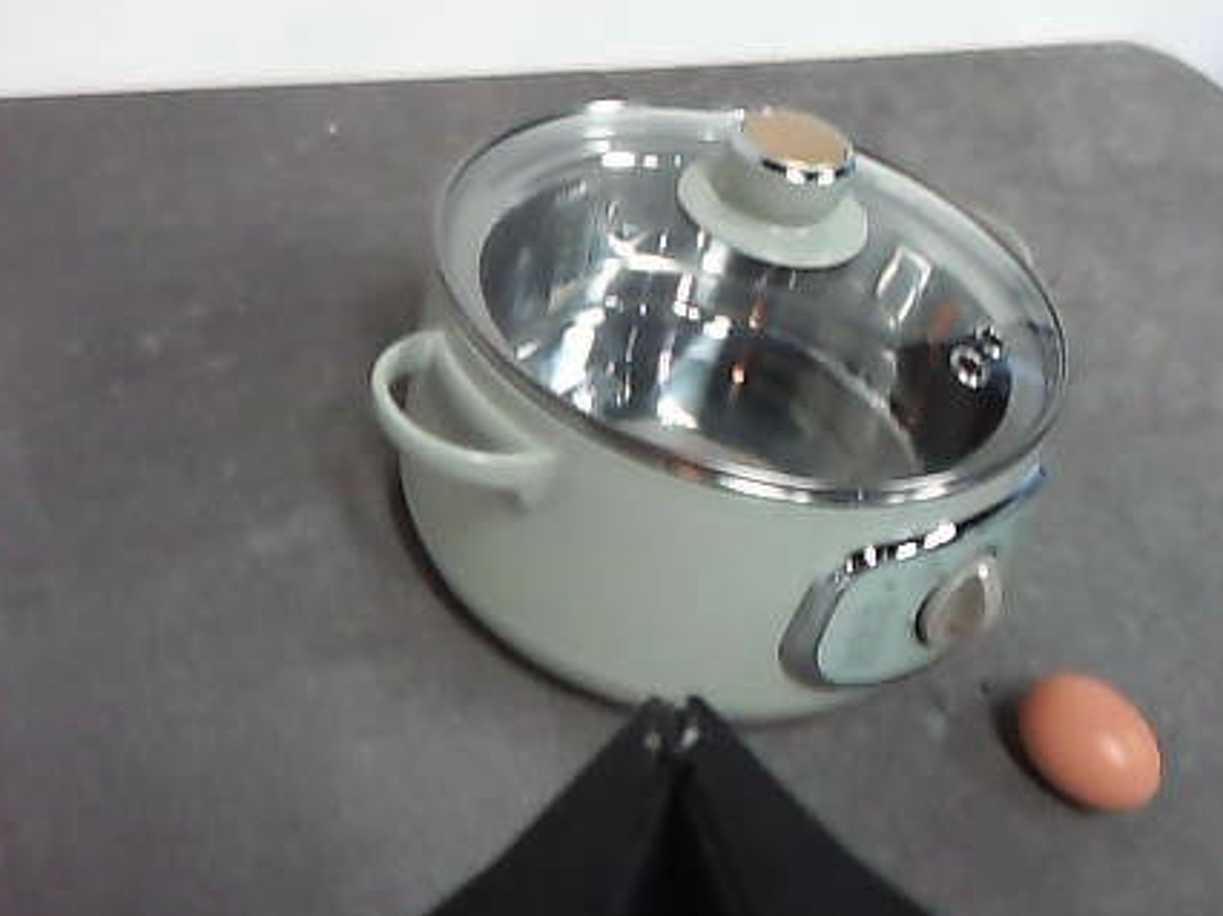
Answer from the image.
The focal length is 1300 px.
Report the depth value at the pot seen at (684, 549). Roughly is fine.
Approx. 0.41 metres

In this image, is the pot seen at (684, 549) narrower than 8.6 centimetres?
Nope

